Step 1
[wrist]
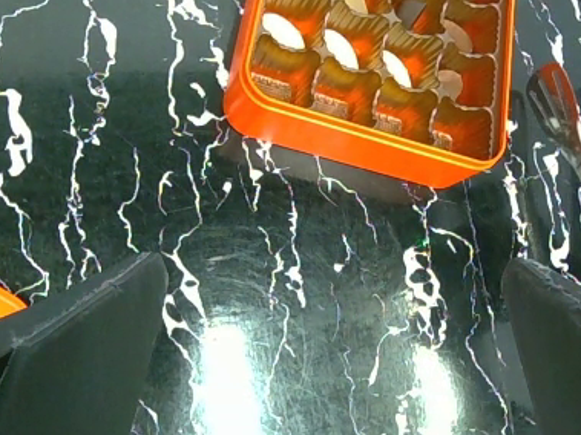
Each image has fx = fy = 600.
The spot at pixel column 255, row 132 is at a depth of 0.391 metres.
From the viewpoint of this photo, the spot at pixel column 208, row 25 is 0.409 metres away.
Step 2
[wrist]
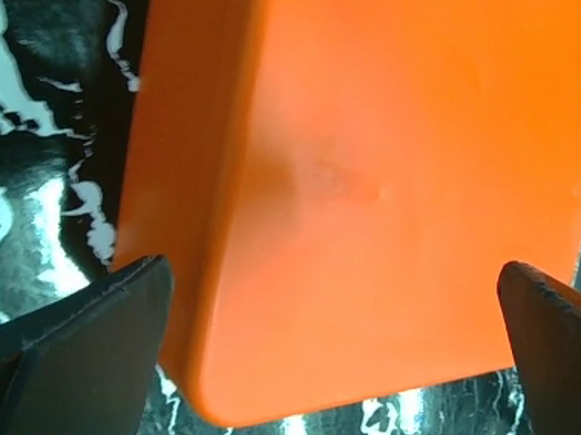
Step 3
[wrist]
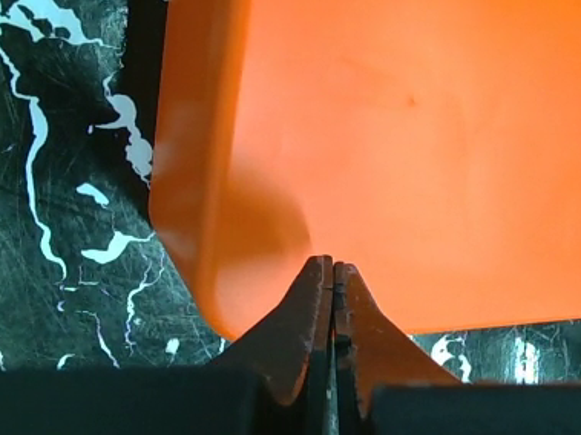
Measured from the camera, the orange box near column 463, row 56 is 0.158 metres away.
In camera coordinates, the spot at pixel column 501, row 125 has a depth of 0.171 metres.
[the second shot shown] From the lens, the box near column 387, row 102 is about 0.169 metres away.
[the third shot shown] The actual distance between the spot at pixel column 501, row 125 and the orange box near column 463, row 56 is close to 0.027 metres.
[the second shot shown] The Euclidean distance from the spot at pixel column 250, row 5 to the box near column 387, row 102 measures 0.049 metres.
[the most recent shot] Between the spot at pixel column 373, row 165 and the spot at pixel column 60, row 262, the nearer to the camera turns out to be the spot at pixel column 373, row 165.
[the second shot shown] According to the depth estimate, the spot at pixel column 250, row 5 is 0.142 metres from the camera.
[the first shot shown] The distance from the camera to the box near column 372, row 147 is 0.380 metres.
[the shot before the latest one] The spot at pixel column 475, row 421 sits 0.396 metres from the camera.
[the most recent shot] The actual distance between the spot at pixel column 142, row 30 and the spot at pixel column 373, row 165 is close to 0.086 metres.
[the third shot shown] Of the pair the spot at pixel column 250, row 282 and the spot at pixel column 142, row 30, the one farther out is the spot at pixel column 142, row 30.
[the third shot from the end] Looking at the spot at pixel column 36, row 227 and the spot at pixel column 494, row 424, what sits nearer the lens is the spot at pixel column 36, row 227.
